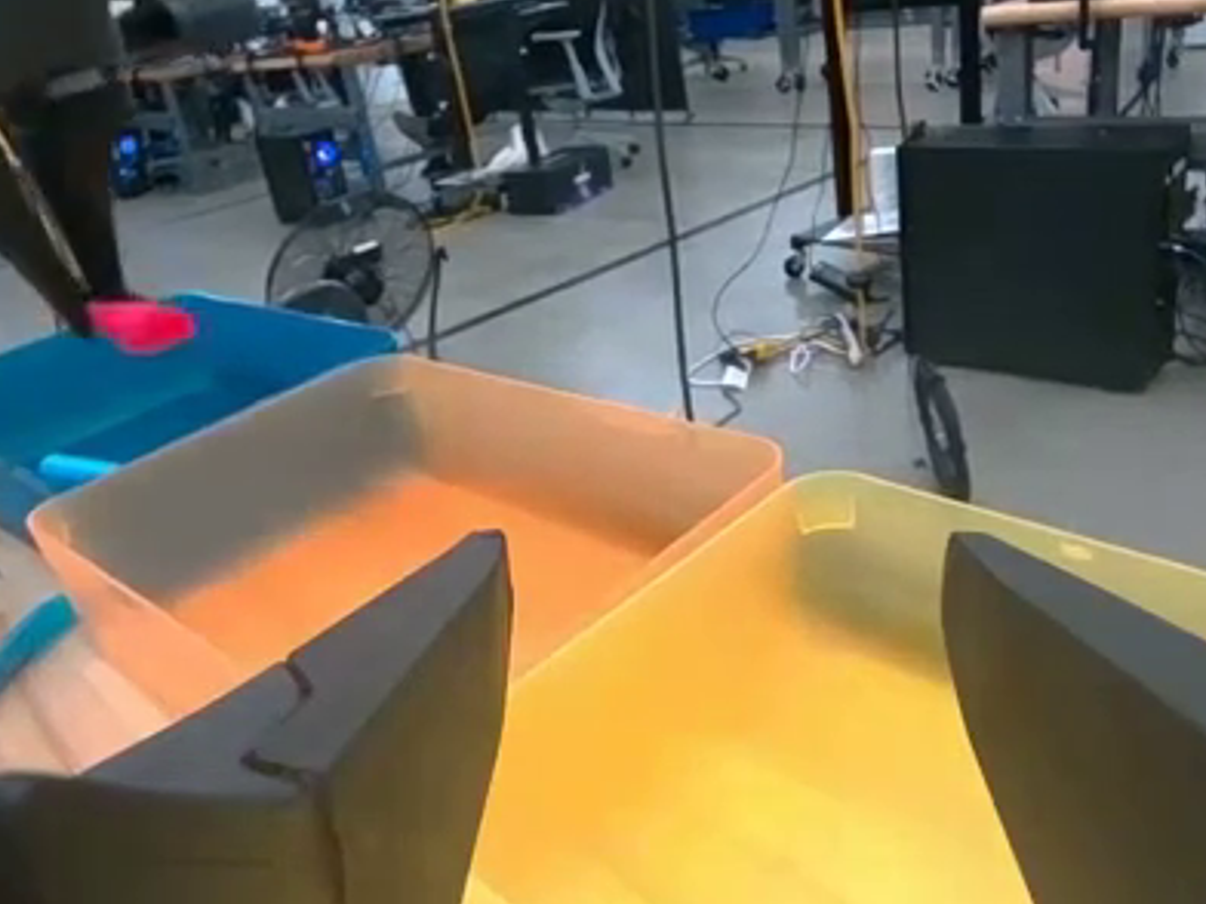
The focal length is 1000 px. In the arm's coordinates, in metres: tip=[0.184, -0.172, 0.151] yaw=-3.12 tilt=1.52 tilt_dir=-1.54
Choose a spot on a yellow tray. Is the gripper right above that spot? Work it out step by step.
Yellow tray: at (899, 739)
Spot straight below the gripper: below the picture
Gap right in the picture: about 0.050 m
Gap up in the picture: about 0.152 m
Picture right, in the arm's axes = (cos(yaw), sin(yaw)) = (cos(-3.12), sin(-3.12)) = (-1.000, -0.022)
Picture up, in the arm's axes = (-sin(yaw), cos(yaw)) = (0.022, -1.000)
Move = gap right * picture right + gap up * picture up = 0.050 * (-1.000, -0.022) + 0.152 * (0.022, -1.000) = (-0.047, -0.153) m
New position = tip + move = (0.184, -0.172) + (-0.047, -0.153) = (0.137, -0.325) m
Length of the move = sqrt((-0.047)^2 + (-0.153)^2) = 0.160 m
Lined up (within 0.02 m)? 0.160 >= 0.02, so no
